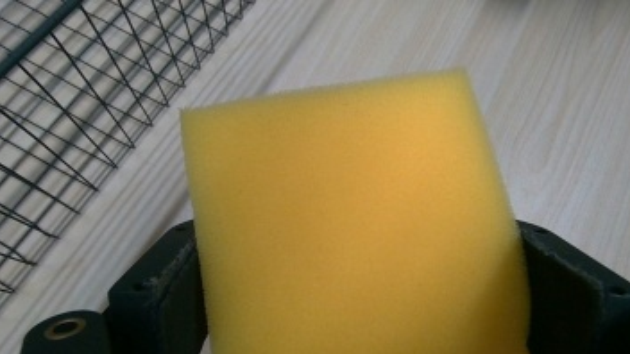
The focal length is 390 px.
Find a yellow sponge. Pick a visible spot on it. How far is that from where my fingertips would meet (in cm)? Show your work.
Where the fingertips would meet: at (353, 240), depth: about 11.4 cm
Yellow sponge: at (360, 254), depth: about 7.8 cm
Ahead = object depth - fingertip depth = 7.8 - 11.4 = -3.6 cm
Right of the fingertips: about -0.2 cm
Down from the fingertips: about 0.1 cm
Straight-line distance = sqrt(ahead^2 + right^2 + down^2) = sqrt((-3.6)^2 + (-0.2)^2 + 0.1^2) = 3.6 cm
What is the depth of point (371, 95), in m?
0.085
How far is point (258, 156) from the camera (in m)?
0.082
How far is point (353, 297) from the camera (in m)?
0.077
